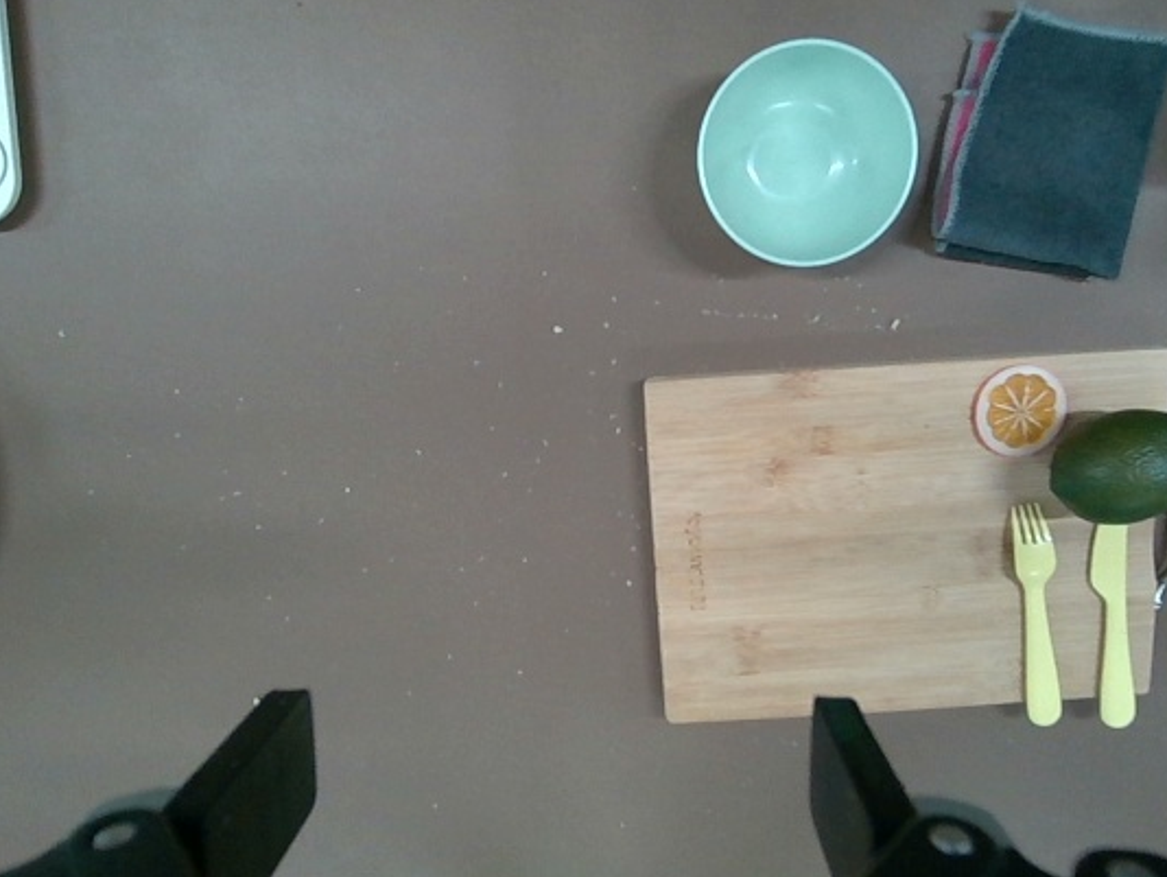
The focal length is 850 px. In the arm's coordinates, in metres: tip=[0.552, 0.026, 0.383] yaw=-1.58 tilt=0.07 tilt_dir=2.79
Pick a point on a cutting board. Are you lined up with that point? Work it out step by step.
Cutting board: pixel (831, 504)
Where the gripper would land: (617, 391)
Offset right in the picture ~ 0.136 m
Offset up in the picture ~ -0.072 m
Picture right, in the arm's axes = (cos(yaw), sin(yaw)) = (cos(-1.58), sin(-1.58)) = (-0.009, -1.000)
Picture up, in the arm's axes = (-sin(yaw), cos(yaw)) = (1.000, -0.009)
Move = offset right * picture right + offset up * picture up = 0.136 * (-0.009, -1.000) + (-0.072) * (1.000, -0.009) = (-0.073, -0.135) m
New position = tip + move = (0.552, 0.026) + (-0.073, -0.135) = (0.479, -0.109) m
Distance to move = sqrt((-0.073)**2 + (-0.135)**2) = 0.153 m
Lined up (within 0.02 m)? 0.153 >= 0.02, so no
